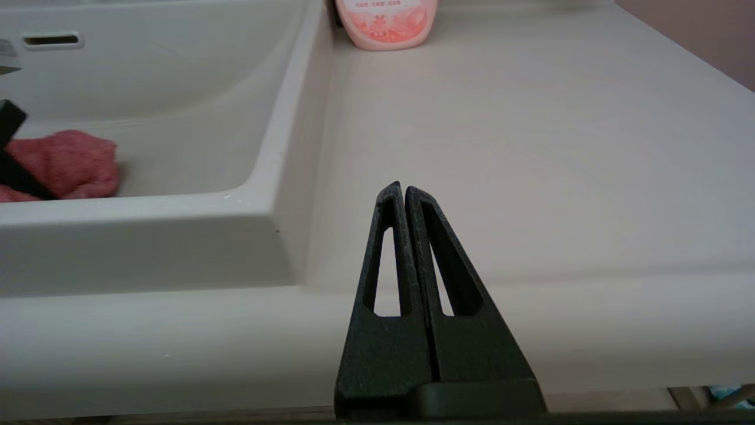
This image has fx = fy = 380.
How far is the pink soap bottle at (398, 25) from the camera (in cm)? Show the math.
Physical size ≈ 9.2 cm
Endpoints: (344, 25), (432, 25)
Apparent size = 432 - 344 = 88 px
Depth = focal length × physical size / apparent size = 380 × 9.2 / 88 = 39.7 cm
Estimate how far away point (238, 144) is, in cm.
36.5
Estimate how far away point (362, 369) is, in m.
0.069
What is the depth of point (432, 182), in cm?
26.5
